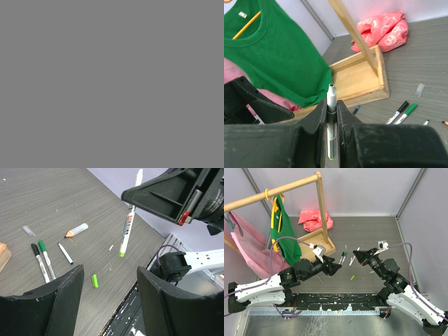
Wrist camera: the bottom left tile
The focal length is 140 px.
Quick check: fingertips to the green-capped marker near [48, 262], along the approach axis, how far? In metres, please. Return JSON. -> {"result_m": 0.148}
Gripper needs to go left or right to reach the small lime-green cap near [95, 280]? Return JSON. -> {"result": "left"}
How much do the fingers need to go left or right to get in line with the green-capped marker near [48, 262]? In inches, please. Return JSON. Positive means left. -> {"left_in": 7.2}
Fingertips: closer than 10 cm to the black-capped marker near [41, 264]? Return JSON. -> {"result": false}
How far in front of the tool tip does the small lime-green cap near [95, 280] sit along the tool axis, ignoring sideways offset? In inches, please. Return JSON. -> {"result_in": 4.7}
